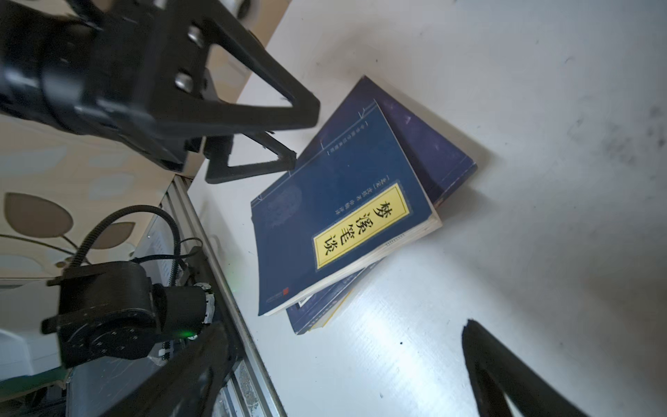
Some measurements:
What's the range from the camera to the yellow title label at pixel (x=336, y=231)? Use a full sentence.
From the lens, the yellow title label at pixel (x=336, y=231) is about 8.0 inches away.
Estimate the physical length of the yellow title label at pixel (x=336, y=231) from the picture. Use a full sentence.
End to end, the yellow title label at pixel (x=336, y=231) spans about 3.5 inches.
